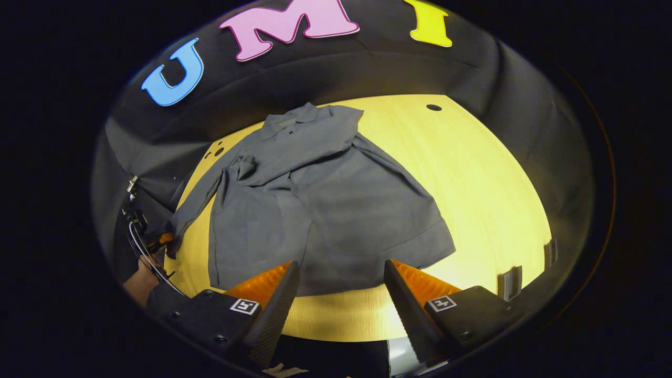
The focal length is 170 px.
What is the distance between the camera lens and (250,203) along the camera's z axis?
0.35 metres

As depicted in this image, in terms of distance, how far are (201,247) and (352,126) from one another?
54.5 cm

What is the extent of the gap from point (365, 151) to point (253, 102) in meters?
0.50

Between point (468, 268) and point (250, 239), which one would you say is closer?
point (468, 268)

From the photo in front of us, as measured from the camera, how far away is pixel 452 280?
180 mm

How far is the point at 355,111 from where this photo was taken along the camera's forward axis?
1.546 feet

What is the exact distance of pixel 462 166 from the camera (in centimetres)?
29.2

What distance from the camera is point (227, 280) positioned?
25.1 centimetres

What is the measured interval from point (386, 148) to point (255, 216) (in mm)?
338

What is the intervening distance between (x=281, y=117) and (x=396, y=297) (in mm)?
701

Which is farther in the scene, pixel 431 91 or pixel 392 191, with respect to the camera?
pixel 431 91

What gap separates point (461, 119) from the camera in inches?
15.11

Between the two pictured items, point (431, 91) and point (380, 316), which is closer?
point (380, 316)

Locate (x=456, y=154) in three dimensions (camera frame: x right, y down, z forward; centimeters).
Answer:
(28.0, -10.3, 31.3)

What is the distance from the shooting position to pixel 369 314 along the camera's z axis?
0.18 meters

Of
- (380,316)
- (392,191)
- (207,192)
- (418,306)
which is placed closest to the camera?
(418,306)

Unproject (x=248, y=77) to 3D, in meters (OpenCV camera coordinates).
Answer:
(-0.297, -0.437, 0.372)

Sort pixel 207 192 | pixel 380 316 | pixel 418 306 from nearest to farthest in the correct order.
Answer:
1. pixel 418 306
2. pixel 380 316
3. pixel 207 192

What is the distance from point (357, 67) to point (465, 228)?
58.8 centimetres

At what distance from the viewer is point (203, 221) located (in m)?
0.37

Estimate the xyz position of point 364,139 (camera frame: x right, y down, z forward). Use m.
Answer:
(0.066, -0.146, 0.379)

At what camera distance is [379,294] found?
0.20 metres

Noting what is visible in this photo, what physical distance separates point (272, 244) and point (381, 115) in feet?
1.62
